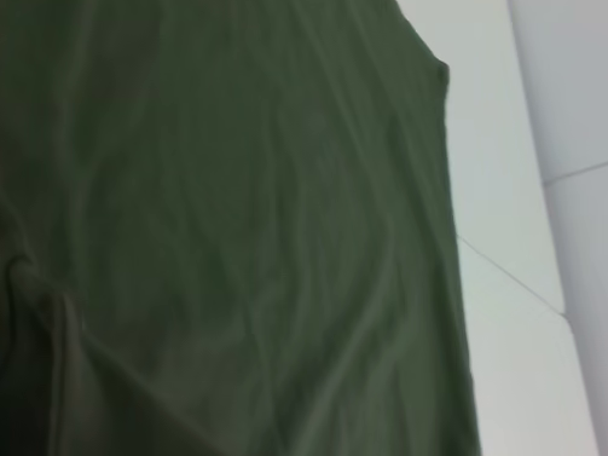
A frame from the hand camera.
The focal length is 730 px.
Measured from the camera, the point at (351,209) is 46.7 centimetres away.
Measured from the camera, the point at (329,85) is 49.2 centimetres away.
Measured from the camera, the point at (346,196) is 46.6 centimetres away.
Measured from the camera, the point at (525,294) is 74.1 centimetres away.
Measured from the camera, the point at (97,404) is 24.7 centimetres away.
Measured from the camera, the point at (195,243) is 32.9 centimetres away.
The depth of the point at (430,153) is 61.4 centimetres.
